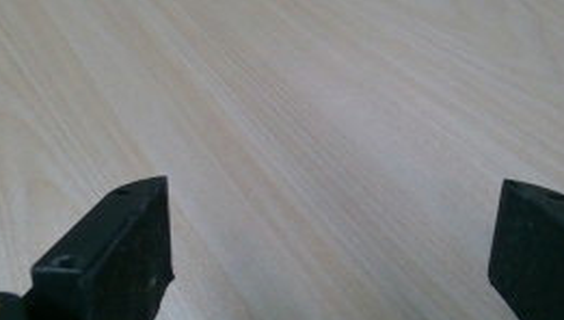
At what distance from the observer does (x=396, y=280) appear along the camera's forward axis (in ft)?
0.422

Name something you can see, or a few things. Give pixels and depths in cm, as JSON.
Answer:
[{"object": "wooden counter", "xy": [314, 74], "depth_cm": 17.5}]

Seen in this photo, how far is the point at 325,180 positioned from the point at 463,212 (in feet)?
0.139

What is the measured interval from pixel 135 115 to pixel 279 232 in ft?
0.245

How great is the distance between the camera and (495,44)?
0.172 m

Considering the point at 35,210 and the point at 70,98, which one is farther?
the point at 70,98

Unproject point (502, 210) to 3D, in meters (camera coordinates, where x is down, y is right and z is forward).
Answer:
(0.010, 0.044, 0.093)

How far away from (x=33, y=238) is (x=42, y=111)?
2.22 inches

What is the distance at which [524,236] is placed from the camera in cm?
8.6

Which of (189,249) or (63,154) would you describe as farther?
(63,154)

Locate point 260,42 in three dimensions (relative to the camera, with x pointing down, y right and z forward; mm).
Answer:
(-47, -9, 189)

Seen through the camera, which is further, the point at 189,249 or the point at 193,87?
the point at 193,87

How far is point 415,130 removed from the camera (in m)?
0.155

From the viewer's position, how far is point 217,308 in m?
0.131

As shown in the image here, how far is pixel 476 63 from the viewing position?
0.168 m

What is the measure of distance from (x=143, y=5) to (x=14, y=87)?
0.065m

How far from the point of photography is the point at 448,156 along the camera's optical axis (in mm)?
148

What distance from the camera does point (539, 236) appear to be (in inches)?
3.22
